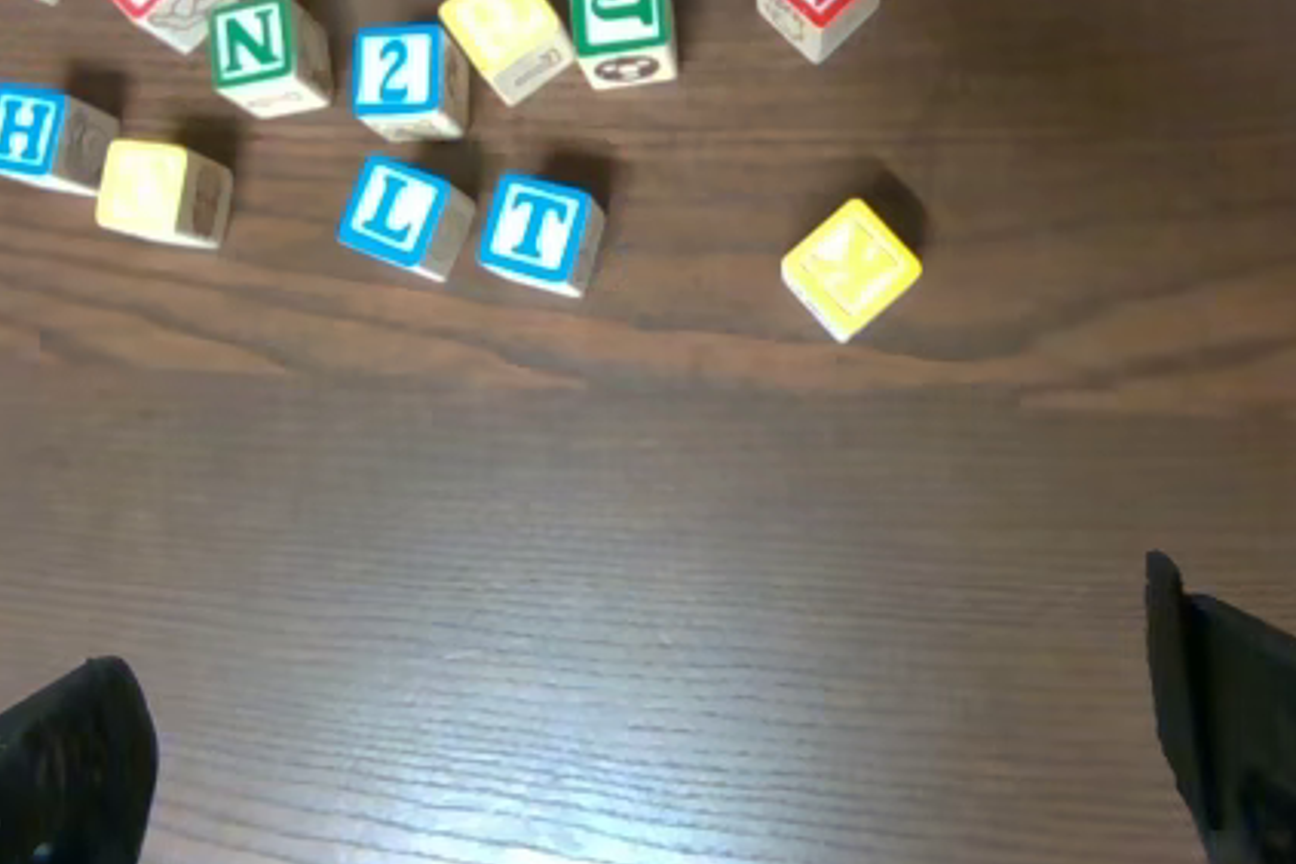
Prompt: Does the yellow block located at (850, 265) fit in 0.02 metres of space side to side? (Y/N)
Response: N

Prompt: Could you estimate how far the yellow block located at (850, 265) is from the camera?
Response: About 0.291 metres

